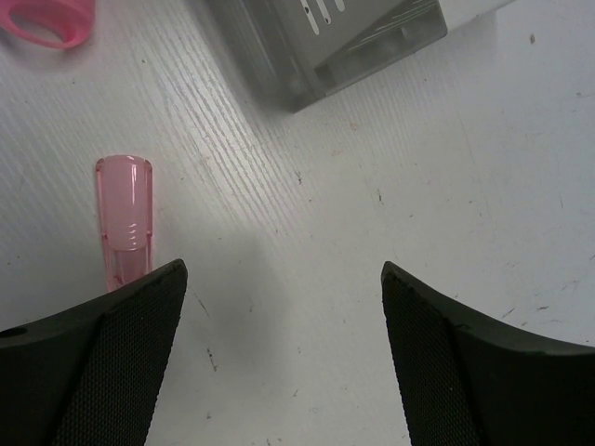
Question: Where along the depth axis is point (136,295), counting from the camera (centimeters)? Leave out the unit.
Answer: 10.5

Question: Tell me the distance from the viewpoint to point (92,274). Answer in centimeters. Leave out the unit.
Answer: 19.5

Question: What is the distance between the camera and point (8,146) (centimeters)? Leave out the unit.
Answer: 17.5

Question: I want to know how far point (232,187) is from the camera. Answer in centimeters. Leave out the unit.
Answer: 21.7

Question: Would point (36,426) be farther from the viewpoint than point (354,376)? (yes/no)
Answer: no

